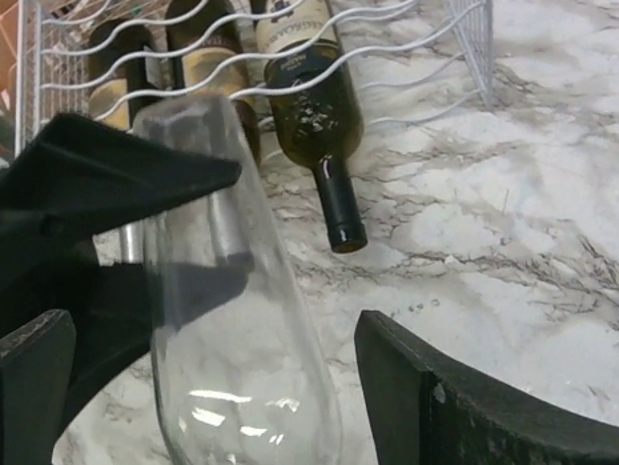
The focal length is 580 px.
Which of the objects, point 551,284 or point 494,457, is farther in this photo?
point 551,284

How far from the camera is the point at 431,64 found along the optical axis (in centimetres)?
55.0

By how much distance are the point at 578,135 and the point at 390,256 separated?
176 mm

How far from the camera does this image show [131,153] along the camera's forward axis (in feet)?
0.76

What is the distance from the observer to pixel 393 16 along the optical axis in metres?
0.58

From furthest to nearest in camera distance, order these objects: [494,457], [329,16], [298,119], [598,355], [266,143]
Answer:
[266,143], [329,16], [298,119], [598,355], [494,457]

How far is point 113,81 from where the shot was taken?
533 millimetres

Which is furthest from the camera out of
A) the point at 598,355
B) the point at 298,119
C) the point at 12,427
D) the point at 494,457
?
the point at 298,119

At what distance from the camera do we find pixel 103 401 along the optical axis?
1.653 ft

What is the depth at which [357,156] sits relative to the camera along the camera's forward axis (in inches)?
20.99

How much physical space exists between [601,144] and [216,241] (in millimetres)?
372

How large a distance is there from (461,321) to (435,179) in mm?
124

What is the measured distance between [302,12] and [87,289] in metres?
0.34

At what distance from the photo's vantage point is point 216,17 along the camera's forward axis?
54.6 centimetres

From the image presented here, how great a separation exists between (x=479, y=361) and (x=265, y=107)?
0.30 metres

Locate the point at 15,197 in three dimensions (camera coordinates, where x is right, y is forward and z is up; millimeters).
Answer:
(-107, 199, 13)

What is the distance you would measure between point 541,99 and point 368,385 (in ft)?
1.43

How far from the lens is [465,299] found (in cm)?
46.2

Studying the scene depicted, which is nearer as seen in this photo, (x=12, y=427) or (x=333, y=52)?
(x=12, y=427)

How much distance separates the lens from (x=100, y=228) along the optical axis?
0.20m

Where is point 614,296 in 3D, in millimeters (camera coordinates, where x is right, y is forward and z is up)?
(215, 439, -46)

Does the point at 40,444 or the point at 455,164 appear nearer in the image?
the point at 40,444

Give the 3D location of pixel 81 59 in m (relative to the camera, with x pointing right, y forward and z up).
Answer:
(-0.232, 0.568, 0.177)
